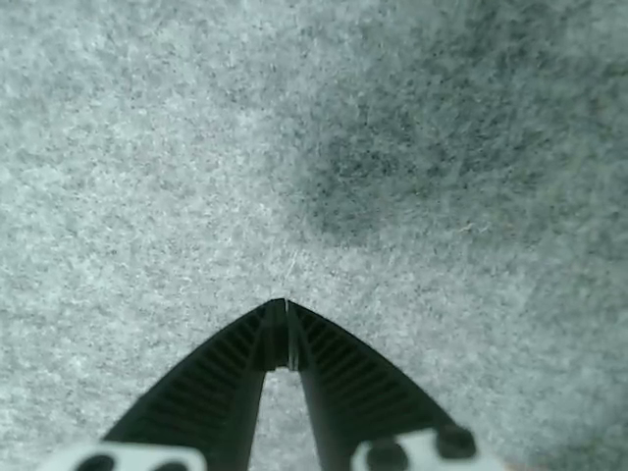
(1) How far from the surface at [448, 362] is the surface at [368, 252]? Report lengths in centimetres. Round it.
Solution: Around 6 cm.
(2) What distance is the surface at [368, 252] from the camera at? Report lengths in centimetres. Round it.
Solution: Around 15 cm.
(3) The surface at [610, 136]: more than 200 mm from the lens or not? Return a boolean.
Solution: False
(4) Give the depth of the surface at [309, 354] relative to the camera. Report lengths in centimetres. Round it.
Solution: Around 11 cm.
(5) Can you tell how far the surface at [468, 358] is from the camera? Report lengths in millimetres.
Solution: Around 167 mm.
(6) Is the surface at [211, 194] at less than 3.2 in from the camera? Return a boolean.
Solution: False
